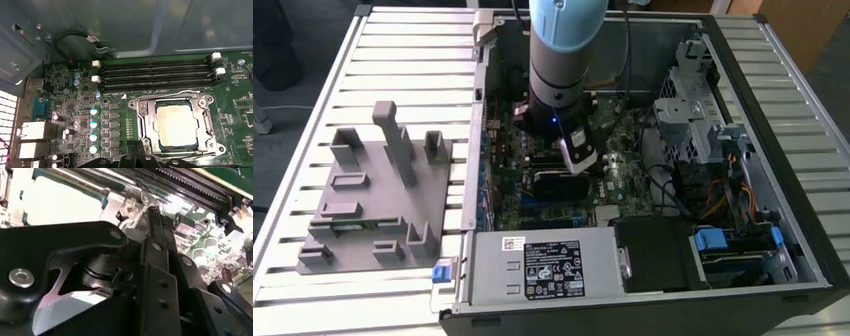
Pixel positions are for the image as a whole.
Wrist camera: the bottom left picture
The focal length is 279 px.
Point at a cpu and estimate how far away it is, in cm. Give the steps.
Pixel: (61, 201)
Endpoints: (26, 200), (100, 200)
Size in the image = 100 - 26 = 74 px
True size ≈ 4.4 cm
Depth = focal length × true size / size in the image = 279 × 4.4 / 74 = 16.6 cm
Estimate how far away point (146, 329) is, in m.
0.07
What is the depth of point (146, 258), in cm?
10.8
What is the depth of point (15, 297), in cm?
6.7
